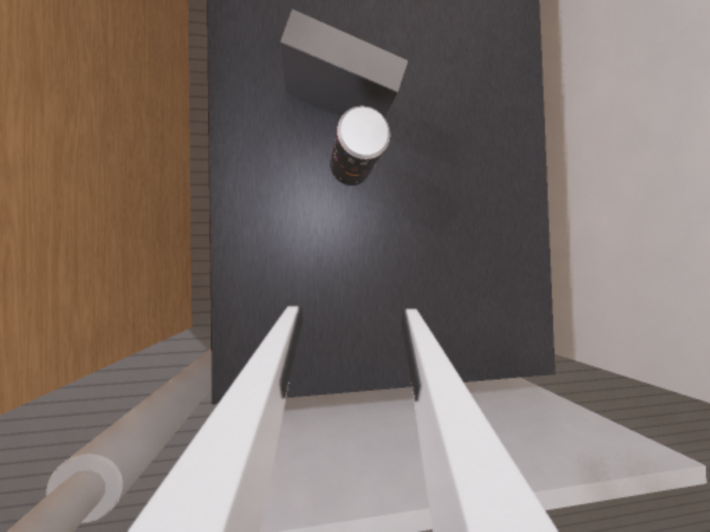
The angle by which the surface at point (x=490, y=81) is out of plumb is 90°.
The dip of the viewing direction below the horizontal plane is 81°.
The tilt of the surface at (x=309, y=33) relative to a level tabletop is 0°.
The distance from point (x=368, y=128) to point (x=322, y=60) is 10.6 centimetres.
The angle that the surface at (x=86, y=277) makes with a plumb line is 0°.
